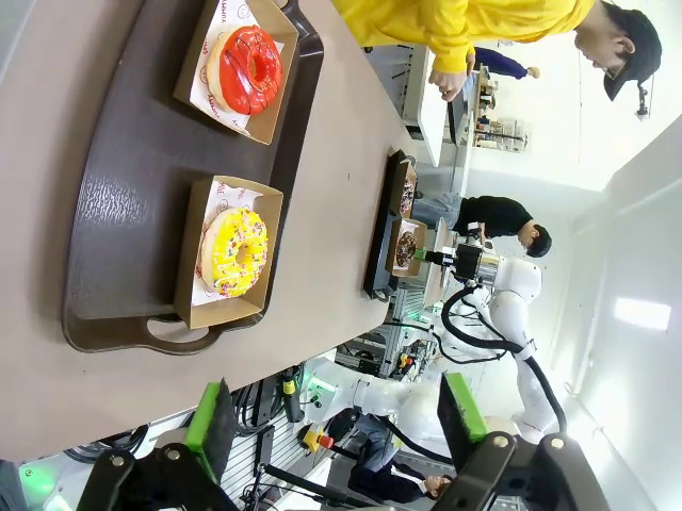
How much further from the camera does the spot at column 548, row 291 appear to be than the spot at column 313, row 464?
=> roughly 328.5 cm
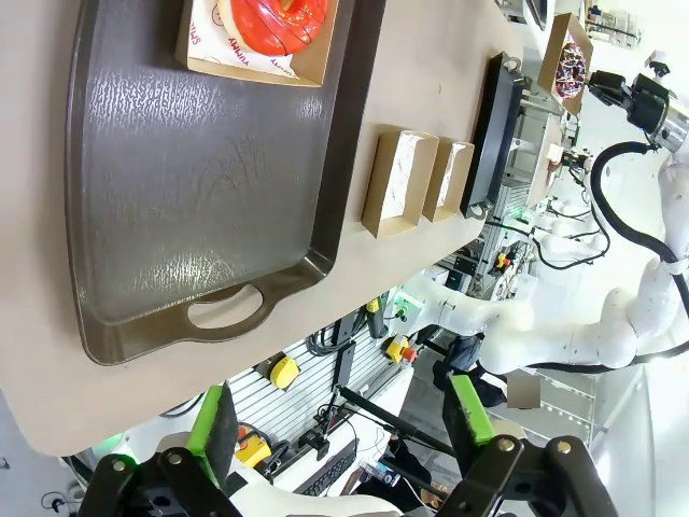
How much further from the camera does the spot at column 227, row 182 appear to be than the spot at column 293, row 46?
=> roughly 5.1 cm
